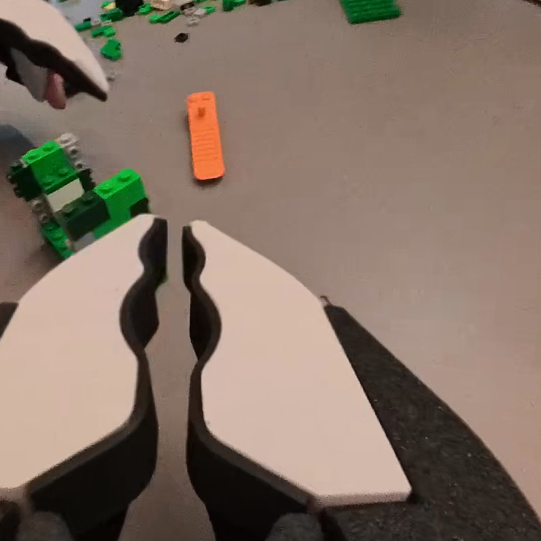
Operator: How far is it from the spot at pixel x=376, y=125 over to the spot at pixel x=46, y=113? (in cm) Just the number.
Robot: 21
Operator: In this photo, does the spot at pixel x=88, y=90 lie less than 10 centimeters from the point the shot was taken from?
Robot: No.
Operator: Say how far the spot at pixel x=110, y=203 is from the spot at pixel x=304, y=363. (in cm) Just the number.
Robot: 11
Operator: quick q: the spot at pixel x=376, y=125 under 70 centimeters from the cam?
Robot: Yes.
Operator: Is the spot at pixel x=110, y=203 at less than 7 centimeters from the camera?
Robot: No.
